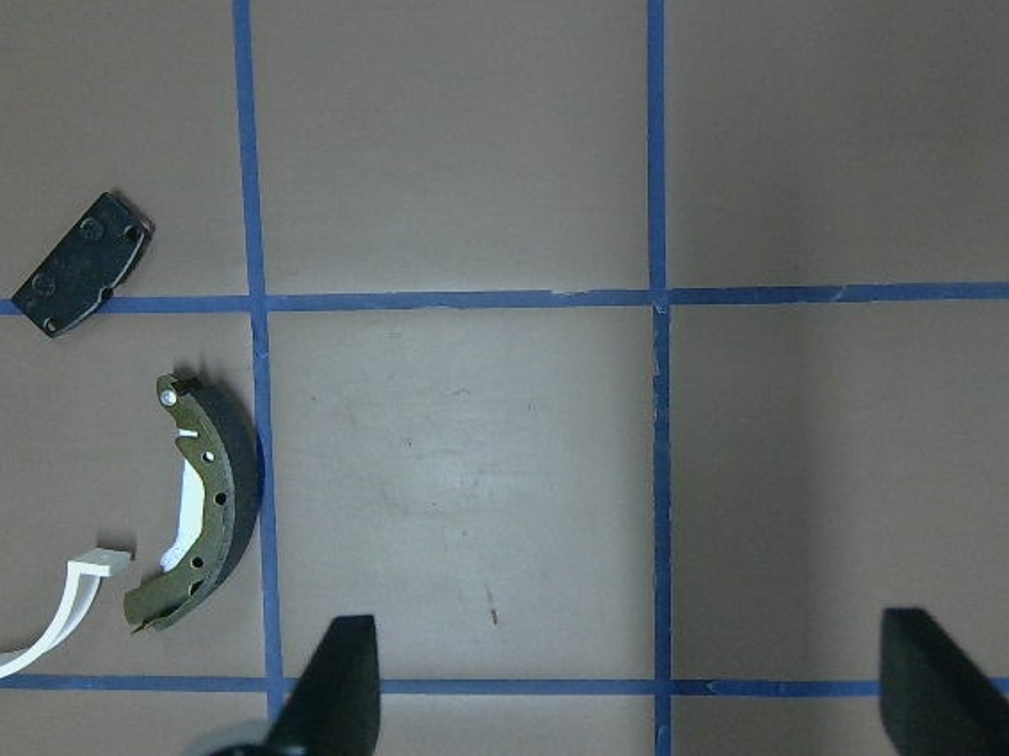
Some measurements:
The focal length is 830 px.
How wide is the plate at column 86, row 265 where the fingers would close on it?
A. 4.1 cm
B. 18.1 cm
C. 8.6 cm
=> A.
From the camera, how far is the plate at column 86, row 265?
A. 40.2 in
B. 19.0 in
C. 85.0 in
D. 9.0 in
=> B.
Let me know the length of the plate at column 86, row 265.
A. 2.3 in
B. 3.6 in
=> B.
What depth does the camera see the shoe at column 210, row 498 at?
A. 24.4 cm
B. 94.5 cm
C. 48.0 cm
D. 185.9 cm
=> C.
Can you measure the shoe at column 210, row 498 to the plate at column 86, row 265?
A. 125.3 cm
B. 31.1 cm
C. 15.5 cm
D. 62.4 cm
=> C.
